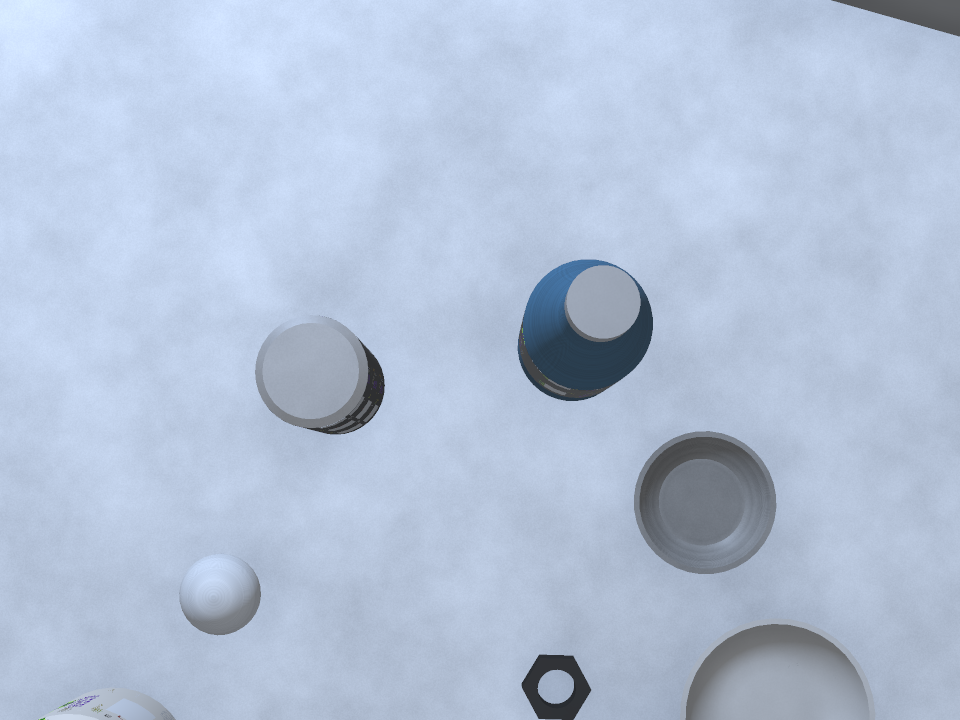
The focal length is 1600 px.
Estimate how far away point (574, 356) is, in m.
0.71
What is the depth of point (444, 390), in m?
0.88
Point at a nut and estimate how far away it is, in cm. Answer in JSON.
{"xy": [566, 706], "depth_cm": 84.9}
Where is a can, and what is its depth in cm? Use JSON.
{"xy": [319, 376], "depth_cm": 74.5}
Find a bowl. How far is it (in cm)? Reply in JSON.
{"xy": [705, 502], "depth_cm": 87.0}
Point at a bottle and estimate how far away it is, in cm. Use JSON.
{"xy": [584, 329], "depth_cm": 64.9}
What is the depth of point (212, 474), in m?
0.88
